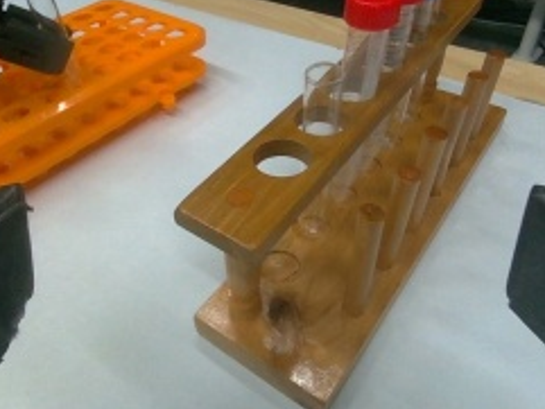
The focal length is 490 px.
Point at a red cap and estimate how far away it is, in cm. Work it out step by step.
Pixel: (374, 1)
Edge pixels: (344, 6), (399, 6)
Size in the image = 399 − 344 = 55 px
Real size ≈ 2.0 cm
Distance from the camera = focal length × real size / size in the image = 490 × 2.0 / 55 = 17.8 cm
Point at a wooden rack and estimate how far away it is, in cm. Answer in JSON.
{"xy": [295, 312], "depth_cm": 21.8}
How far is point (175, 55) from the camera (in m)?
0.355
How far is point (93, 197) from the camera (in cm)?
30.9
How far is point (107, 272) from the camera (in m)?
0.263
